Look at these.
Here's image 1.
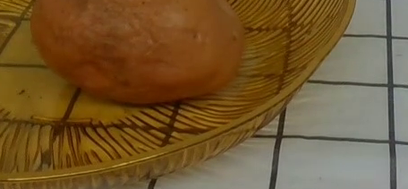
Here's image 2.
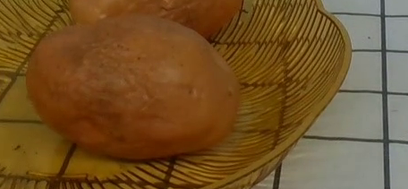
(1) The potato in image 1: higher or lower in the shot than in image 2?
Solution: higher
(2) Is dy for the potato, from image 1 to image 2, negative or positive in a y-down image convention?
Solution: positive
